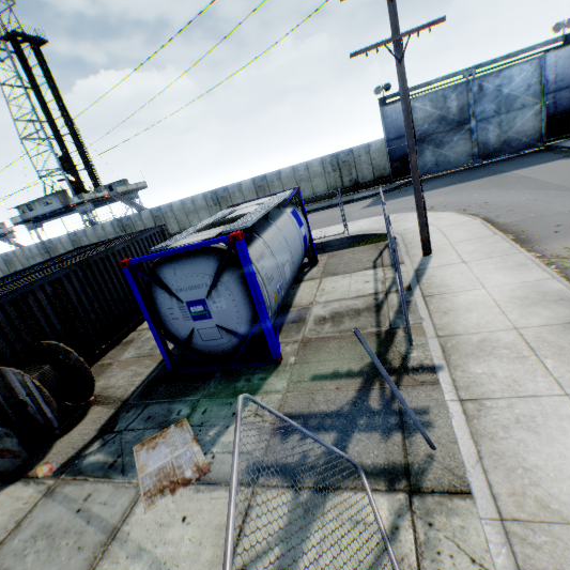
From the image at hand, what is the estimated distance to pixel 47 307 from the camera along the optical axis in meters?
9.10

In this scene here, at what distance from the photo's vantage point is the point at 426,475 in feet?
14.2

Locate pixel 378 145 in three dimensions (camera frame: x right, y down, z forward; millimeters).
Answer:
(7007, -10591, 26732)

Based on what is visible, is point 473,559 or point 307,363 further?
point 307,363

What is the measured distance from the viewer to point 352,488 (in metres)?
4.41

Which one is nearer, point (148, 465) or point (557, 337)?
point (148, 465)

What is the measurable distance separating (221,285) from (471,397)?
15.9 ft

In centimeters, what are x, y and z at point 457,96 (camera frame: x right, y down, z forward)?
(1180, -1299, 2457)

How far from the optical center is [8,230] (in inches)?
2328

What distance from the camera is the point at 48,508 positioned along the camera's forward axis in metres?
5.32

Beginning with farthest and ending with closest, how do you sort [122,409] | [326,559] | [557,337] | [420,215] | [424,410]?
[420,215]
[122,409]
[557,337]
[424,410]
[326,559]

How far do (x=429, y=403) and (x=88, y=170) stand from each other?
172 feet

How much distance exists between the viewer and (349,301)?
31.6ft

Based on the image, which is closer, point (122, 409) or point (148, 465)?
point (148, 465)

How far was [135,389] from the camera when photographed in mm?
8132

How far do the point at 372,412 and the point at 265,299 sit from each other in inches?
124

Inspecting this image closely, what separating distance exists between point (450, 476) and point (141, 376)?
7237 mm

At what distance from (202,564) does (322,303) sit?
6922 mm

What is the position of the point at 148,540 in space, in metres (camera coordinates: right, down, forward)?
(-1.83, 3.40, 4.40)

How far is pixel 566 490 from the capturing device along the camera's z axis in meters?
3.82

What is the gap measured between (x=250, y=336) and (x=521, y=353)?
495 centimetres

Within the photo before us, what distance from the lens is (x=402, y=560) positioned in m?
3.54

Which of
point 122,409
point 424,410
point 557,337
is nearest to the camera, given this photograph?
point 424,410
